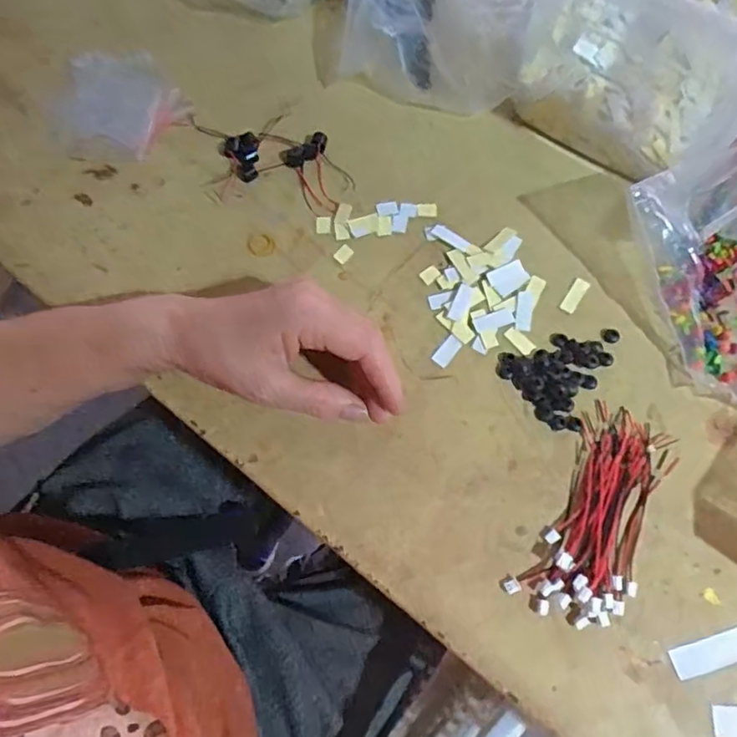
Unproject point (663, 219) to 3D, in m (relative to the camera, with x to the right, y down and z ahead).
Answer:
(0.184, -0.093, 0.377)

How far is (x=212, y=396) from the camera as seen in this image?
391 mm

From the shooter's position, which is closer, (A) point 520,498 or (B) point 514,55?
(A) point 520,498

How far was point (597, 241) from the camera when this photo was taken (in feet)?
1.428

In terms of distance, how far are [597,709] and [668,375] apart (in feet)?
0.684

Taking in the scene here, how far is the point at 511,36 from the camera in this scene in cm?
43.5

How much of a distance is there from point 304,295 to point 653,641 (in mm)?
281

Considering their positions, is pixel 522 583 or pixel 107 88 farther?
pixel 107 88

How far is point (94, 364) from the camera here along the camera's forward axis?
34.2 cm

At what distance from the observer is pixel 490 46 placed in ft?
1.461

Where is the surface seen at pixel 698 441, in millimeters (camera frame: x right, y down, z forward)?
(211, 47, 387)

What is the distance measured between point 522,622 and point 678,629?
0.300 feet

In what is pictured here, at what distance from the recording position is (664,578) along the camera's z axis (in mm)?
360

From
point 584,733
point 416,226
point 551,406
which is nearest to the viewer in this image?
point 584,733

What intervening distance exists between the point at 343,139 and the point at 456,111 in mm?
90

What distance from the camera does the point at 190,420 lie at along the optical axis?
1.271 feet

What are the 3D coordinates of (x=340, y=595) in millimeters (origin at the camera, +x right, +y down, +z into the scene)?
(-26, 211, 563)

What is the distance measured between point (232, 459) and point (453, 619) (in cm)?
16.4

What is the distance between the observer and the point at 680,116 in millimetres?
461

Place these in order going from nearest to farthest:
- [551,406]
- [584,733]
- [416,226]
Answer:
1. [584,733]
2. [551,406]
3. [416,226]

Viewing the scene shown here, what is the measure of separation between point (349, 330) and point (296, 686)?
0.328 metres

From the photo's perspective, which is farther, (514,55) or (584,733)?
(514,55)

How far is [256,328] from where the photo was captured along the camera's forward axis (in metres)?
0.328
